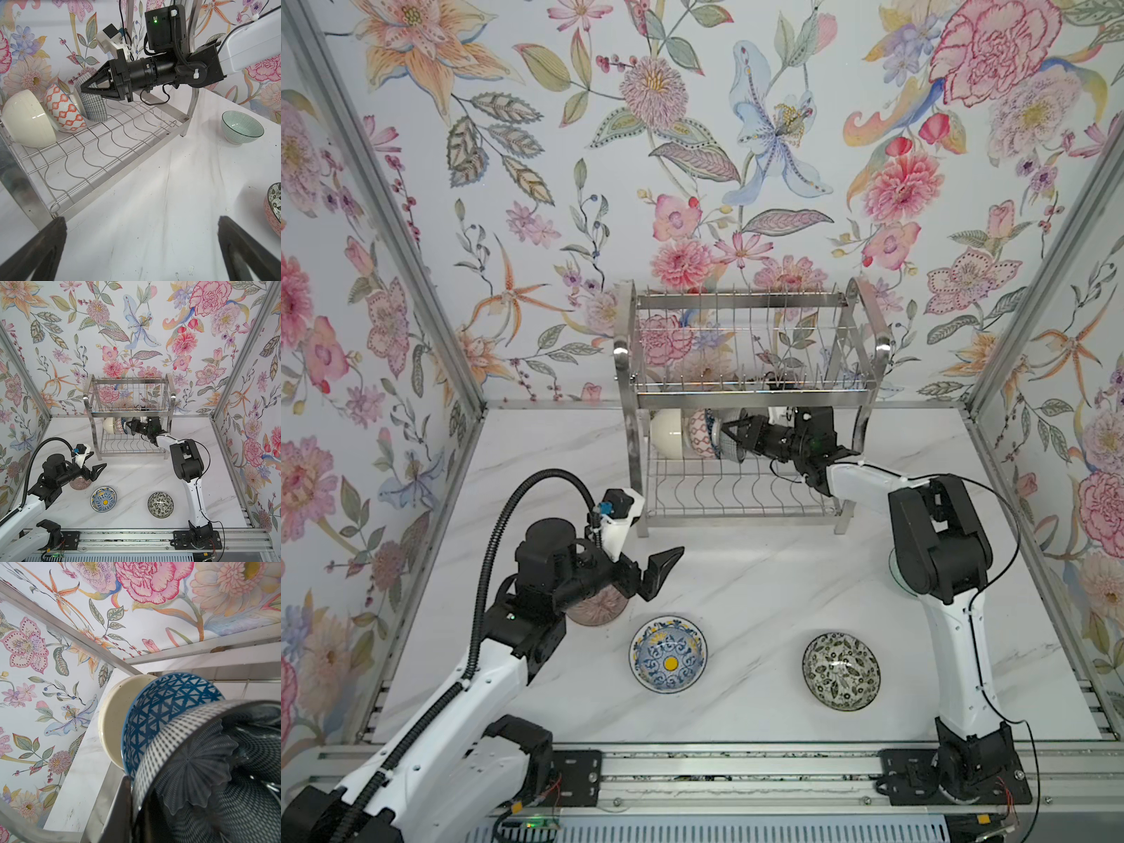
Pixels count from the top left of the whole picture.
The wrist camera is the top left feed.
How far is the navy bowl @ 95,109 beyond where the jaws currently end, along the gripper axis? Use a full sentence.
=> The remaining forward travel before the fingers are even with the navy bowl @ 95,109 is 0.286 meters.
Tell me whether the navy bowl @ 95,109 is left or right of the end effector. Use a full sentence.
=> Compared with the jaws, the navy bowl @ 95,109 is off to the left.
